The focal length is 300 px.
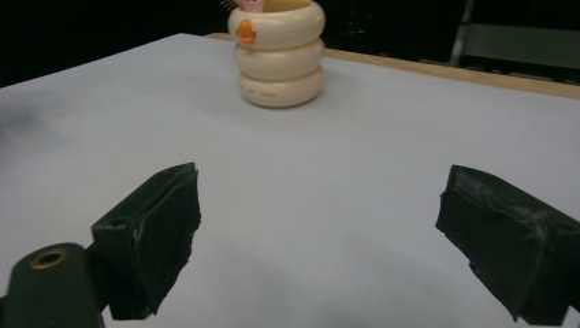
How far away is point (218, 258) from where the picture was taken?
0.185 metres

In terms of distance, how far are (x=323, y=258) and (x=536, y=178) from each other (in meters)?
0.178

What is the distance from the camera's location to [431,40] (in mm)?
1549

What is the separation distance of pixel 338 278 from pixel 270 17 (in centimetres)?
23.6

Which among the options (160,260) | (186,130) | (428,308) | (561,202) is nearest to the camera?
(160,260)

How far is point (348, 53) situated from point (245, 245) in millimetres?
434

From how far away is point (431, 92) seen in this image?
0.348 m

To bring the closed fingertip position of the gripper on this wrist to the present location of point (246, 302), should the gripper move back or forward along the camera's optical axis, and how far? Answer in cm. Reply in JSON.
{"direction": "forward", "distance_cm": 5.0}

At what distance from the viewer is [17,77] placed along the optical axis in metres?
0.554

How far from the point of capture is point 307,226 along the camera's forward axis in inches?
7.93

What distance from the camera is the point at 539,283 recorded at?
0.062 metres

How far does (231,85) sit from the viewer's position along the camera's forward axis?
1.306ft

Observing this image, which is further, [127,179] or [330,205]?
[127,179]

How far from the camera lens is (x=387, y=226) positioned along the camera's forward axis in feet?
0.646

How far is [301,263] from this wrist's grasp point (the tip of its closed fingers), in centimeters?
8.6

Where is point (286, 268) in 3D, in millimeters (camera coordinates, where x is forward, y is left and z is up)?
(177, 2, -63)

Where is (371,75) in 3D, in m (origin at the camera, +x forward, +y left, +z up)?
(0.398, -0.110, 0.117)

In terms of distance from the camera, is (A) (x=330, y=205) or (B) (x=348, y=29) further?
(B) (x=348, y=29)

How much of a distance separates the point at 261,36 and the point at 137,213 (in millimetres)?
257

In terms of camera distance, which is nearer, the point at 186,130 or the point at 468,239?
the point at 468,239

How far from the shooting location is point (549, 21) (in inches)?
49.93

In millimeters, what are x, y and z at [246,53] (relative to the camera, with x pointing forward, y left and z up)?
(307, 44, 113)

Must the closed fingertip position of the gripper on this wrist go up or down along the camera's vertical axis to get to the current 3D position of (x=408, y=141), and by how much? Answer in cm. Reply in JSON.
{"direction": "up", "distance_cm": 2.7}

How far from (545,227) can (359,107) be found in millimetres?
280

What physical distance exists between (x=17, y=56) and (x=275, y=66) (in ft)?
1.825

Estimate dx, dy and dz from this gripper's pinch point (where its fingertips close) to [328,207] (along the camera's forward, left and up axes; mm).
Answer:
(102, -19, -25)

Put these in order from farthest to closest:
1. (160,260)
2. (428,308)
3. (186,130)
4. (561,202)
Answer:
(186,130), (561,202), (428,308), (160,260)
